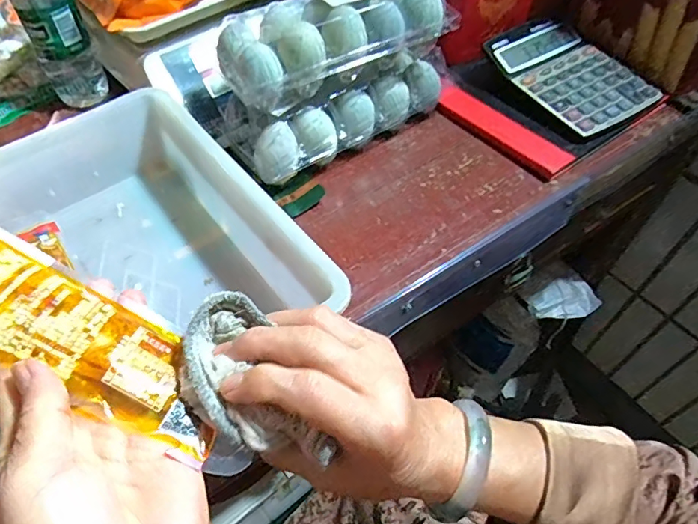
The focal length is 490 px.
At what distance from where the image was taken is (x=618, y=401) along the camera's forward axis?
1171 mm

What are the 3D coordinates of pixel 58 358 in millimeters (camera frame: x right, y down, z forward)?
(-125, 41, 195)

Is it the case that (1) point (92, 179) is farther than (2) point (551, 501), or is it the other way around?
(1) point (92, 179)

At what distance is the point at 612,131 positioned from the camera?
57.0cm

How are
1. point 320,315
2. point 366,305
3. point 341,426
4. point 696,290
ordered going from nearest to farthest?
point 341,426 → point 320,315 → point 366,305 → point 696,290

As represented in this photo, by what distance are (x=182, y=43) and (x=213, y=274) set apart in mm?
265

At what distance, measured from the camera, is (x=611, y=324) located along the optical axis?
1103mm

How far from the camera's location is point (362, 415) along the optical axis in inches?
7.86

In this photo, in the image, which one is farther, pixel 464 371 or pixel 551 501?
pixel 464 371

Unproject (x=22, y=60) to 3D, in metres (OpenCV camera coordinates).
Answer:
(-0.419, -0.254, 0.611)

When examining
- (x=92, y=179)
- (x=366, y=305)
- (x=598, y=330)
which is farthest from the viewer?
(x=598, y=330)

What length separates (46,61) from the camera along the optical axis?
1.851ft

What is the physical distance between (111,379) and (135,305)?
4.7 centimetres

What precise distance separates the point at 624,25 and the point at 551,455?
59.6 cm

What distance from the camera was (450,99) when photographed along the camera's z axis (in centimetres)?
60.3

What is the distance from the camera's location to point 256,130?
1.599 feet

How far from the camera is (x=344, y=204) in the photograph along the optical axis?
0.515 meters

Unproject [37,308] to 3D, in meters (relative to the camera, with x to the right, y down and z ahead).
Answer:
(-0.136, 0.021, 0.200)

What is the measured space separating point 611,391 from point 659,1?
2.810ft

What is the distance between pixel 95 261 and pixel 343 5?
0.339 metres

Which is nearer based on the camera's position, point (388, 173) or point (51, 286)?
point (51, 286)

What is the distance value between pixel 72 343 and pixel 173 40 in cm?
43.9

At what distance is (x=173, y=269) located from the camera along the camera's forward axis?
1.471 ft
